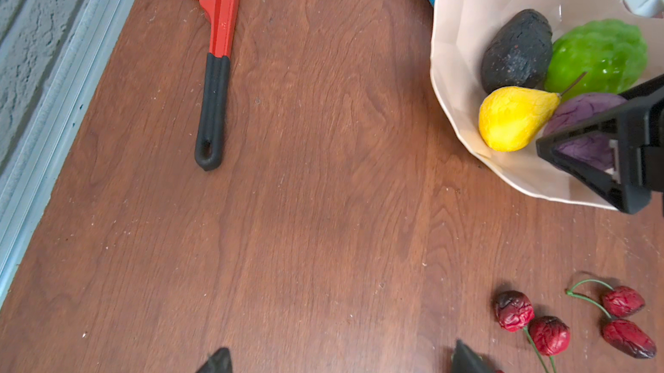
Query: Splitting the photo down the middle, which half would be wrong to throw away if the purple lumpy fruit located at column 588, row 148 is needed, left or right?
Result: right
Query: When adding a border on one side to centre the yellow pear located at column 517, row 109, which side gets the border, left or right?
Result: right
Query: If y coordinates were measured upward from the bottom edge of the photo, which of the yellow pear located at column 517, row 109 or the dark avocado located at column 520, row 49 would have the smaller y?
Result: the yellow pear
